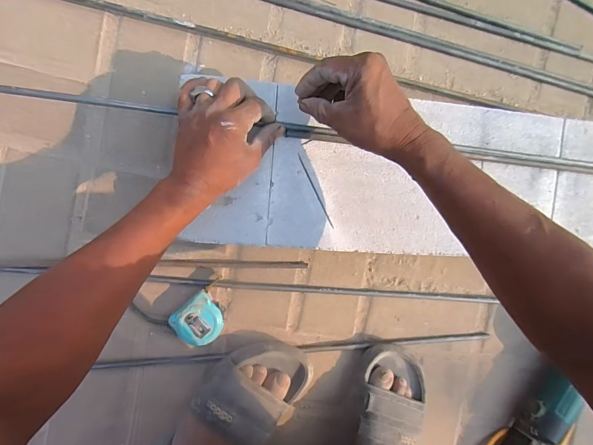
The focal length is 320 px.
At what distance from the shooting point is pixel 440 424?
537mm

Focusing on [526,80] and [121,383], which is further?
[526,80]

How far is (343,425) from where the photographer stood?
51.1 centimetres

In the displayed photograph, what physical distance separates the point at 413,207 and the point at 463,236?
0.467ft

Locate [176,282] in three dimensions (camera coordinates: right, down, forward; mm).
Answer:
(-172, 85, 463)

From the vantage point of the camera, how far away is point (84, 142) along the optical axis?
17.18 inches

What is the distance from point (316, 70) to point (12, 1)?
40.3 centimetres

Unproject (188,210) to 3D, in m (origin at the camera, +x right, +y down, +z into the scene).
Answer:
(-0.107, -0.012, 0.320)

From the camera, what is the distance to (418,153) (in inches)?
11.21

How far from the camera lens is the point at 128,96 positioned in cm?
43.4

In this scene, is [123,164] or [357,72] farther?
[123,164]

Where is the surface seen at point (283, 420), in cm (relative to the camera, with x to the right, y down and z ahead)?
(-1.9, 30.1, 49.2)

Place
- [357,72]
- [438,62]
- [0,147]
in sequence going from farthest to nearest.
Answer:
[438,62] > [0,147] > [357,72]

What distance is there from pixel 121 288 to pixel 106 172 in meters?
0.233

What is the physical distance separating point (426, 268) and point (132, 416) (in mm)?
496

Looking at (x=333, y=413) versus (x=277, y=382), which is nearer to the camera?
(x=277, y=382)

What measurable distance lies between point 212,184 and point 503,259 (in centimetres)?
27.6

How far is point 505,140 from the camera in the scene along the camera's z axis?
1.449ft

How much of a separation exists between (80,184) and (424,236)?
47.2cm

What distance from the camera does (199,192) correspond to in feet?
1.066

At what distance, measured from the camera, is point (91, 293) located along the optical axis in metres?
0.259

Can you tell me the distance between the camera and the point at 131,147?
442 millimetres

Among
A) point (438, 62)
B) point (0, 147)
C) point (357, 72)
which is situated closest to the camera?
point (357, 72)
